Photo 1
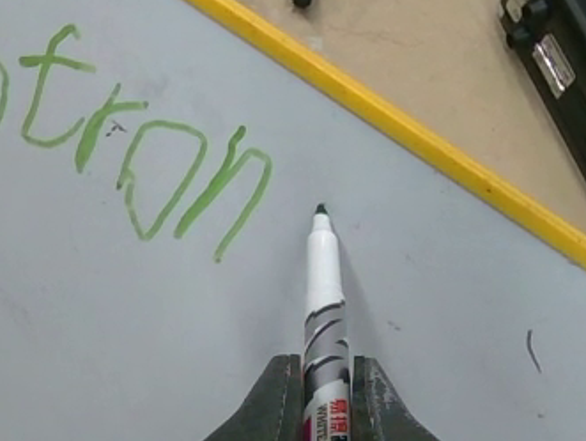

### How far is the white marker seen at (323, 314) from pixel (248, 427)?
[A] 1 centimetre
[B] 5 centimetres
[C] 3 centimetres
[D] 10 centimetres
B

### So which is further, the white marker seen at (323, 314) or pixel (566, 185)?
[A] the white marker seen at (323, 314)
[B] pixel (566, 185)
B

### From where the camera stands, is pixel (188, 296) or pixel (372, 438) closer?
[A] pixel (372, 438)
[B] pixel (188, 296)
A

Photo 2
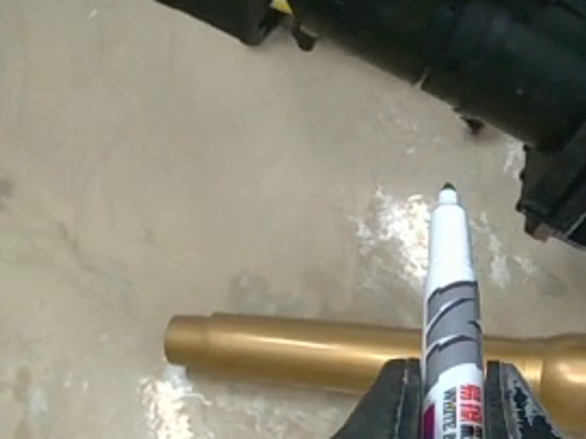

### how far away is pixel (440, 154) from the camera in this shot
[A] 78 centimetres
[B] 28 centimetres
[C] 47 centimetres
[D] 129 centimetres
C

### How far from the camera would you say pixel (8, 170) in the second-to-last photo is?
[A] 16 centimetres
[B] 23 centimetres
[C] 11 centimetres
B

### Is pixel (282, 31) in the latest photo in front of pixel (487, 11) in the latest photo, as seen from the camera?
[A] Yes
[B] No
B

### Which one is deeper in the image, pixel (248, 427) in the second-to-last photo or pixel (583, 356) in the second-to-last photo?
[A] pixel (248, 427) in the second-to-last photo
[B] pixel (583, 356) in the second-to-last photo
B

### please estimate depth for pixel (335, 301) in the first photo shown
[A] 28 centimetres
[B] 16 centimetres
B

